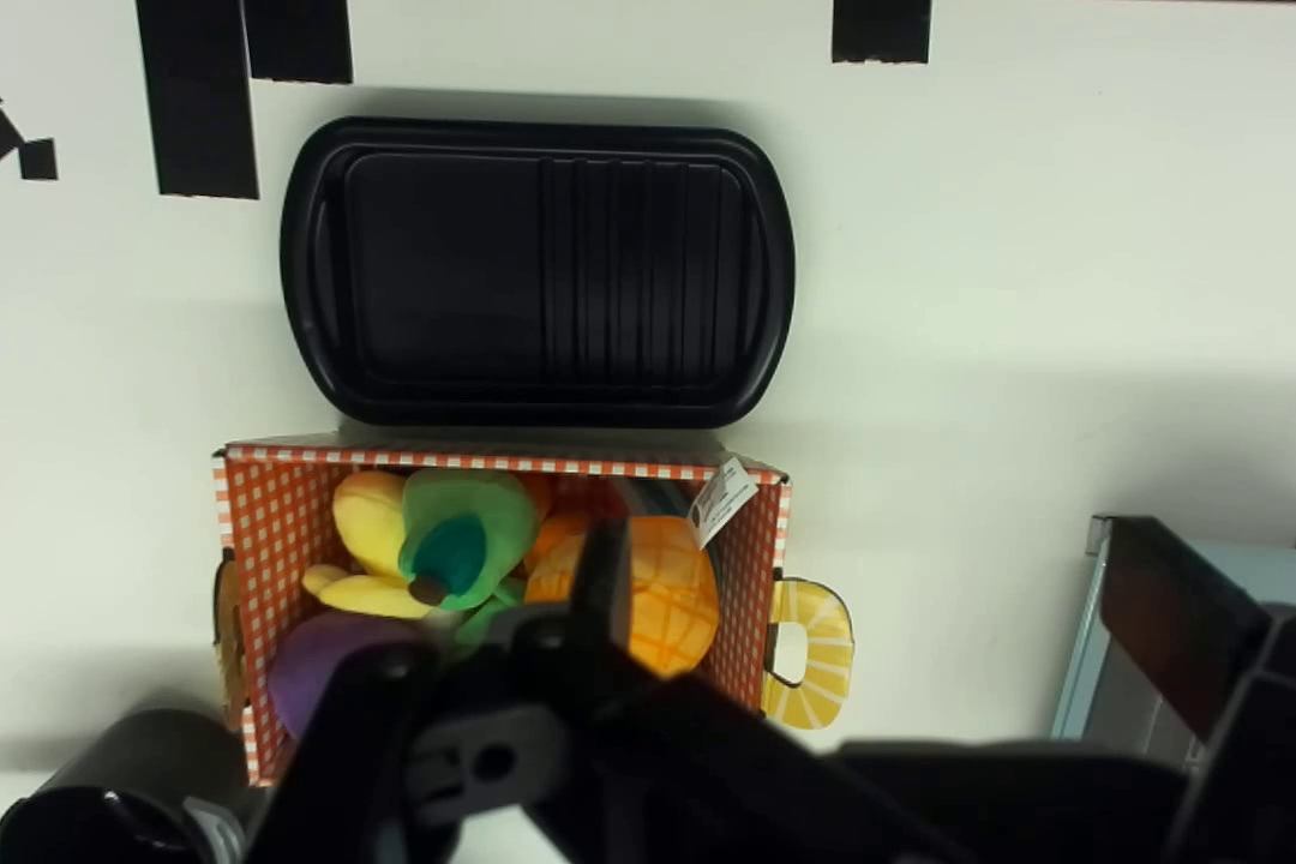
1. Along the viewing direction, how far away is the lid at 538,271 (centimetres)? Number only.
46.6
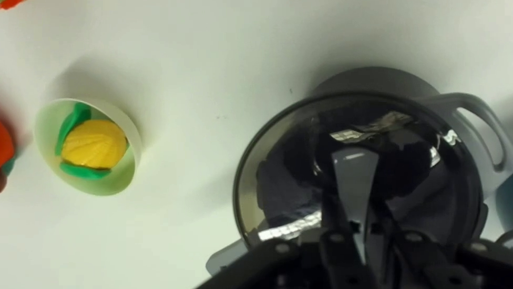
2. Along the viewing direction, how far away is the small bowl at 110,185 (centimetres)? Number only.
29.2
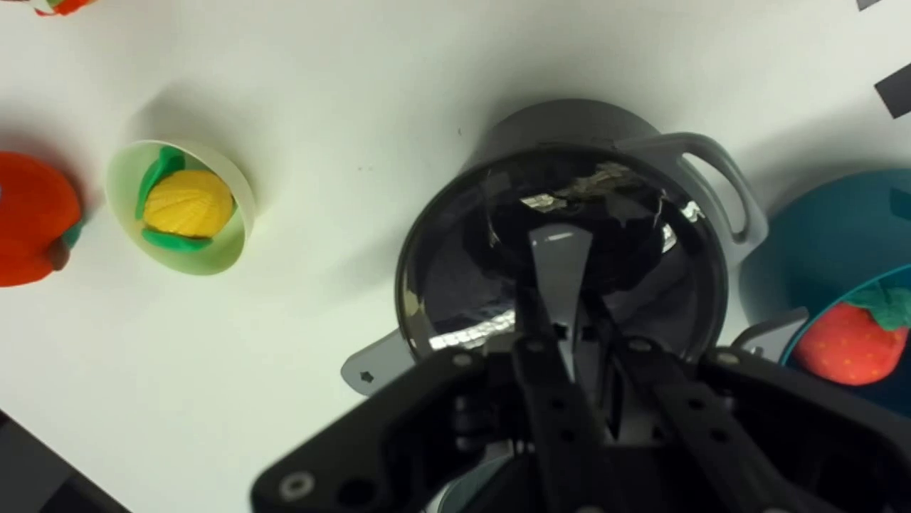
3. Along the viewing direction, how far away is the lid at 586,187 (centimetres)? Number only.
16.9
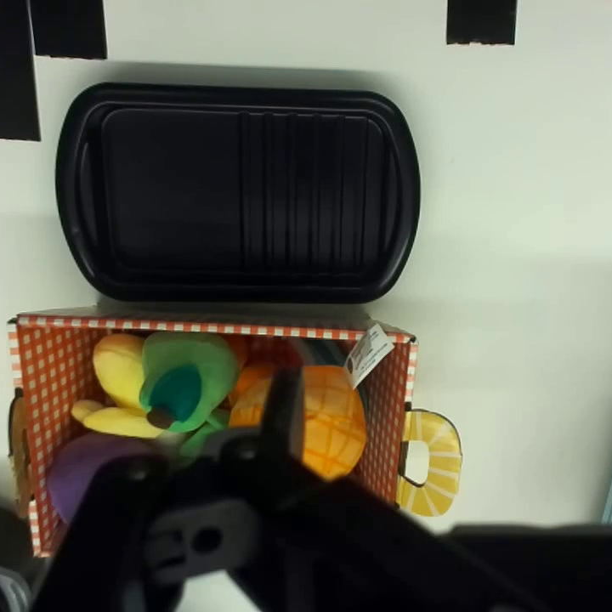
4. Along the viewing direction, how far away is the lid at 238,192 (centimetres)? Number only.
46.6
